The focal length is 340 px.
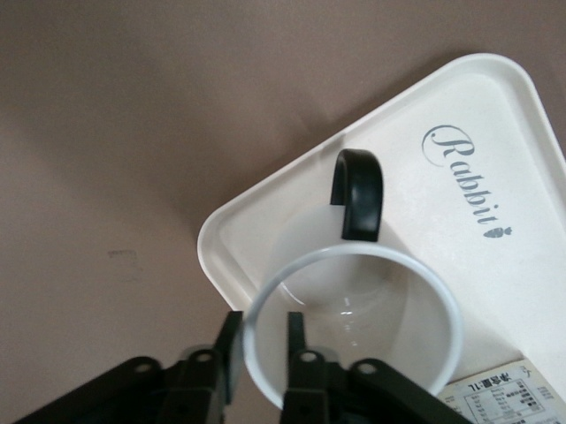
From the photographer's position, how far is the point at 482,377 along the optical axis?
245 mm

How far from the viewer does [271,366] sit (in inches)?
5.99

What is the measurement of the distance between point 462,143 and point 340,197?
0.088m

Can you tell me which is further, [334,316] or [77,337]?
[77,337]

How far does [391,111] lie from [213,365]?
0.532 feet

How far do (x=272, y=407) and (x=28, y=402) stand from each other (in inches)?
7.87

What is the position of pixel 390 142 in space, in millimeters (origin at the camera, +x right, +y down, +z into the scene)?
(62, -44, 204)

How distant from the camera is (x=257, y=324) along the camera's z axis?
5.82 inches

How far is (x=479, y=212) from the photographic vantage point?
0.704 ft

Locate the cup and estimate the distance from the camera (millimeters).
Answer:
[354, 328], 202 millimeters

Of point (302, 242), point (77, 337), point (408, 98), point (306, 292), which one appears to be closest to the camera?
point (302, 242)

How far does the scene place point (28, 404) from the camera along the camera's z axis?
0.279 metres

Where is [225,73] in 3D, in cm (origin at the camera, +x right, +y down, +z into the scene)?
(-3.5, -8.3, 20.0)

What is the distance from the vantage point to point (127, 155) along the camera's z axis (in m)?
0.216

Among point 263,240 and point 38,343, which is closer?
point 263,240

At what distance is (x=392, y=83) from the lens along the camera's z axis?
198mm

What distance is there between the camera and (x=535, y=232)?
0.713ft

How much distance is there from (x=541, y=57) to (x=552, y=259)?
12.5 centimetres
